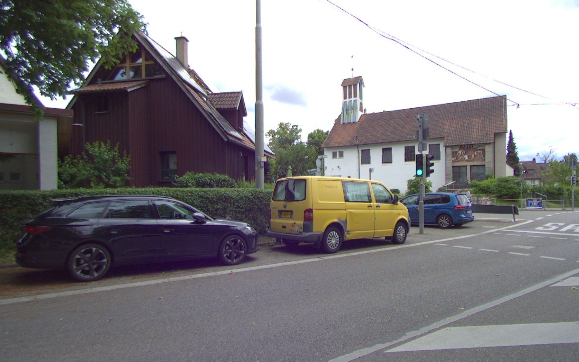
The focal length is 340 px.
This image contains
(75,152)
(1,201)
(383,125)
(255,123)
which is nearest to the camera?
(1,201)

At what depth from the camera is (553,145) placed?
67320 mm

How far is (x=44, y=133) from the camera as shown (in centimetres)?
1161

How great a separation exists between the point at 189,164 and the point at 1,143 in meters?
6.81

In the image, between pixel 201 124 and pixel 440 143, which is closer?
pixel 201 124

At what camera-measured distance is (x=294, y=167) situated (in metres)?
22.0

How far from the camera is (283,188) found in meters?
9.82

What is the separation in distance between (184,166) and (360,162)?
134ft

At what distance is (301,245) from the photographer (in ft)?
31.3

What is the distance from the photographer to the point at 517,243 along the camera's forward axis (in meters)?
10.2

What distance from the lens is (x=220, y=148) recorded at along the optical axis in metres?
15.6

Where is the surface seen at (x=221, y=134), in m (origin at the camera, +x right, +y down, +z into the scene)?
(-3.06, -2.01, 15.28)

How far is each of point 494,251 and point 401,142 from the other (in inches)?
1721

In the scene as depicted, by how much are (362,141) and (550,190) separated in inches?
932

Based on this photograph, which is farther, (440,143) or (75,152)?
(440,143)

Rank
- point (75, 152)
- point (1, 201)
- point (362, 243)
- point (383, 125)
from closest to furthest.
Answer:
point (1, 201), point (362, 243), point (75, 152), point (383, 125)

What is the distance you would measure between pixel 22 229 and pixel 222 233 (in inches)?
135

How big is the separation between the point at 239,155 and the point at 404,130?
38.5 metres

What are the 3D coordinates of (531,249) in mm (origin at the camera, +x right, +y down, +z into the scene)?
(6336, 1723, 9063)

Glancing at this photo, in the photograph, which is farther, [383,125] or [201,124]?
[383,125]

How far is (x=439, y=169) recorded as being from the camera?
156 feet

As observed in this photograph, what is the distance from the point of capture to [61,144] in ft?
49.6

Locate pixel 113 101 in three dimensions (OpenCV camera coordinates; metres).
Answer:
(-7.85, -3.41, 15.05)
